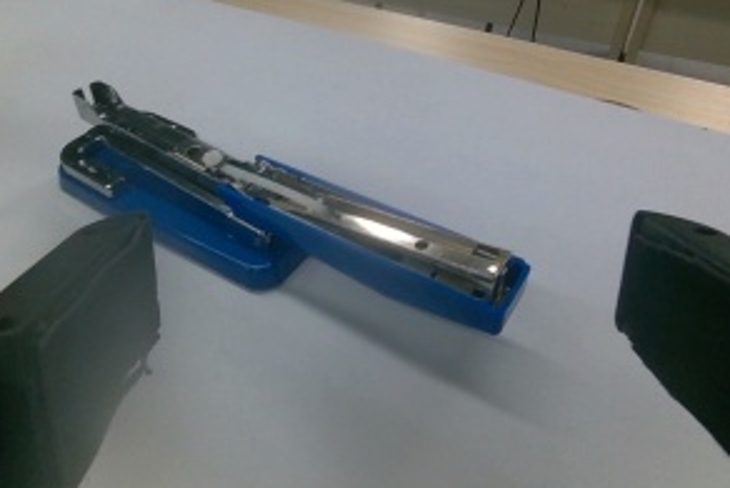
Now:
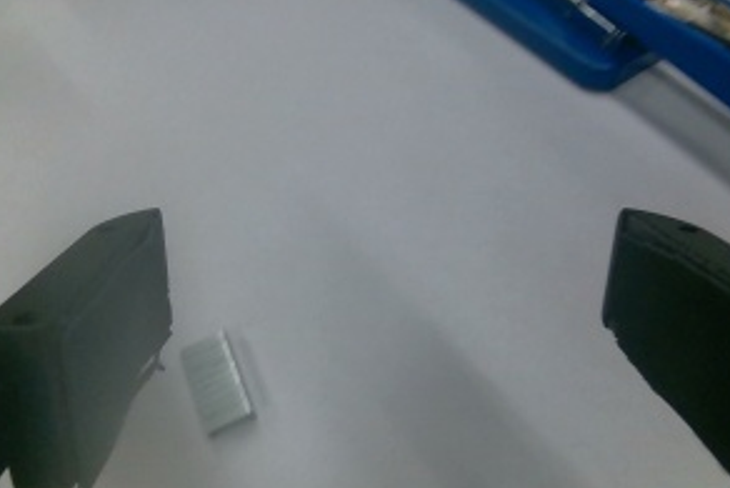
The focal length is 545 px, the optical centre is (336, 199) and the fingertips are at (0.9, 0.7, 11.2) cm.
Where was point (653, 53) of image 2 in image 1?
[297, 248]
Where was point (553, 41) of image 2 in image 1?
[216, 251]
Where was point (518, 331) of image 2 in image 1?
out of view
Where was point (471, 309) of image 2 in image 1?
out of view
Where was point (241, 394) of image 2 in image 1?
out of view
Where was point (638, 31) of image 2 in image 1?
[277, 229]
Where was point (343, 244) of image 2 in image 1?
out of view
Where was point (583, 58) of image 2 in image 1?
[246, 262]
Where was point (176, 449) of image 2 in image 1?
out of view
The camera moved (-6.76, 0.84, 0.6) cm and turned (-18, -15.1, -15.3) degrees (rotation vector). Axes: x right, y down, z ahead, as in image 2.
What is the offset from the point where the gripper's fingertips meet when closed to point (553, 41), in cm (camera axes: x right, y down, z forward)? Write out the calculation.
Match in image 1: (216, 251)
Lens distortion: small
Corrected for the turn = (216, 251) rotated by (18, 15.1, 15.3) degrees = (374, 65)
Shift in x = 374 - 553 = -179 px
Pixels from centre = 374 - 336 = 38 px
Depth = (focal length × move right - pixels from centre × move ahead) / shift = (545 × (-6.76) - 38 × 0.6) / (-179) = (-3684.2 - 22.8) / (-179) = -3707 / (-179) = 20.7 cm
Right of the camera = (x - centre x) × depth / focal length = (553 - 336) × 20.7 / 545 = 8.2 cm
Down from the camera = (y - centre y) × depth / focal length = (41 - 199) × 20.7 / 545 = -6.0 cm
Offset = (right, down, depth) - fingertips = (8.2, -6.0, 20.7) - (0.9, 0.7, 11.2) = (7.3, -6.7, 9.5) cm
Would closing now pinch that exact spot? no
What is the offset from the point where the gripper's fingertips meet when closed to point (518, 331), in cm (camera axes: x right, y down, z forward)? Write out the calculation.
Match in image 1: out of view, so can't triangulate
Depth ≈ 15.5 cm
Right of the camera = (x - centre x) × depth / focal length = (518 - 336) × 15.5 / 545 = 5.2 cm
Down from the camera = (y - centre y) × depth / focal length = (331 - 199) × 15.5 / 545 = 3.8 cm
Offset = (right, down, depth) - fingertips = (5.2, 3.8, 15.5) - (0.9, 0.7, 11.2) = (4.3, 3.1, 4.3) cm
Would closing now pinch that exact spot? no
